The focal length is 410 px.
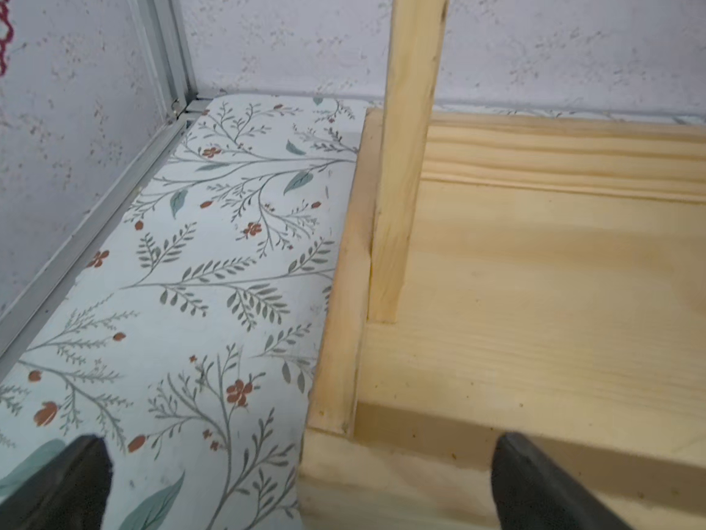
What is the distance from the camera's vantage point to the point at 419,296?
0.24 meters

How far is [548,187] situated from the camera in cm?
29.9

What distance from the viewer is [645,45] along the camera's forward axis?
1.285 ft

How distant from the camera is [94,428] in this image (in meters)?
0.19

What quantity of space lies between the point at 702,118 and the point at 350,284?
0.39 m

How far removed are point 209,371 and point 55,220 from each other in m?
0.22

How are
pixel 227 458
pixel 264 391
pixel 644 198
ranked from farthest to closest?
pixel 644 198 → pixel 264 391 → pixel 227 458

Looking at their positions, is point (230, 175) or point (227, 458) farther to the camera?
point (230, 175)

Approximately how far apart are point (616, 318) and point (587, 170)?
0.327 feet

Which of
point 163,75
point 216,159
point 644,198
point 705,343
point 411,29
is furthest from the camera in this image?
point 163,75

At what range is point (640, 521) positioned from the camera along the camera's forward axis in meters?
0.13

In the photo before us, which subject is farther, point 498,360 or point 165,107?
point 165,107

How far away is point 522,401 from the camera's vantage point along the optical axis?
0.20 meters

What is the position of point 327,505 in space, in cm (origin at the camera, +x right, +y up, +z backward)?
(-1.0, -7.4, -14.4)

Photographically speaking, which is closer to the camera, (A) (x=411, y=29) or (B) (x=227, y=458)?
(A) (x=411, y=29)

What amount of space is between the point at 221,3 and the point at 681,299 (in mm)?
450

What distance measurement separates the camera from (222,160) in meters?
0.34

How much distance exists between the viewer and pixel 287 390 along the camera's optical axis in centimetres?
20.9

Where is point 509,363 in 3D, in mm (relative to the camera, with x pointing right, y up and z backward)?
(75, -44, -217)

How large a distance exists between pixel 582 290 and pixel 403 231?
129 millimetres

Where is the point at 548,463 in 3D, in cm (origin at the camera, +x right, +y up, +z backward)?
(3.7, -3.5, -8.8)

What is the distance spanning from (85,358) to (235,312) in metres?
0.08

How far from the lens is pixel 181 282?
0.25 meters
